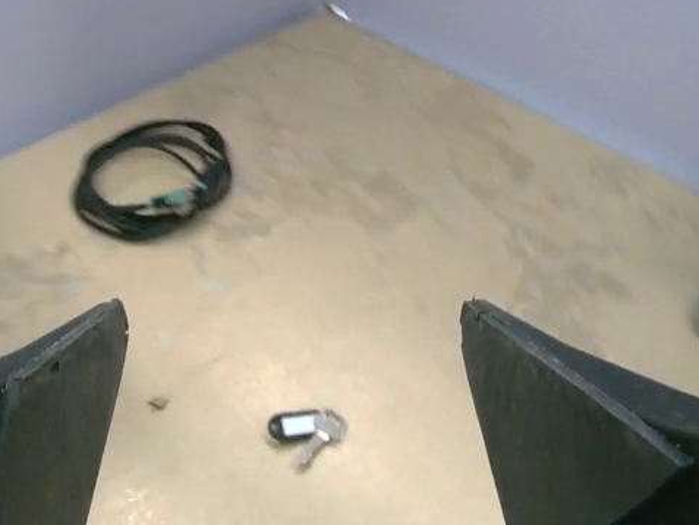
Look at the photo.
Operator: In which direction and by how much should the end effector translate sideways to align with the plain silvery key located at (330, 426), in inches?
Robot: 0.9 right
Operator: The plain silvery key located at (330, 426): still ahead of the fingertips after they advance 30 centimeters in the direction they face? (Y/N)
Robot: N.
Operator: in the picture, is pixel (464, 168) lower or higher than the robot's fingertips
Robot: Higher.
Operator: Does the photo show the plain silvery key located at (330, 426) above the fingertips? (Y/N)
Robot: N.
